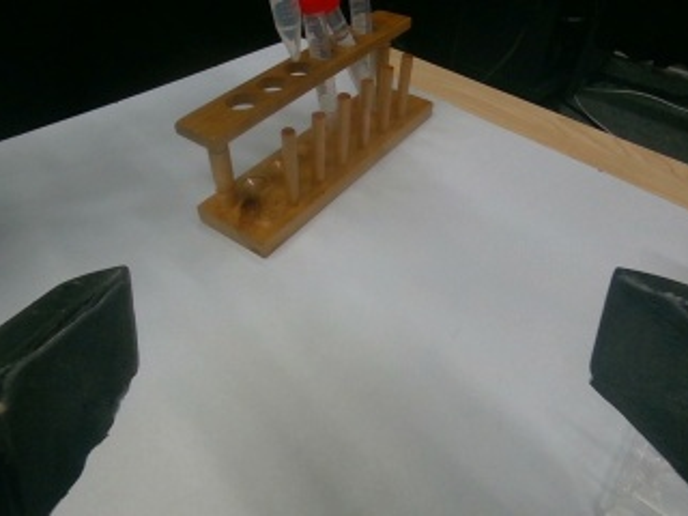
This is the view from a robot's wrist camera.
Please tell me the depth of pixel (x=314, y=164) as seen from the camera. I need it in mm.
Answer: 344mm.
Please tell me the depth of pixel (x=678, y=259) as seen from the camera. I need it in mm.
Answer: 326mm.
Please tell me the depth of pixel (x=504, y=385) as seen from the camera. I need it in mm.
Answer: 259mm.
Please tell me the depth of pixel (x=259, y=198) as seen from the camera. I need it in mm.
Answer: 344mm.
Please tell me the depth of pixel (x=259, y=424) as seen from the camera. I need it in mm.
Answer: 240mm.
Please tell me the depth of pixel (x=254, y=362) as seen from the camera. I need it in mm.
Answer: 266mm.
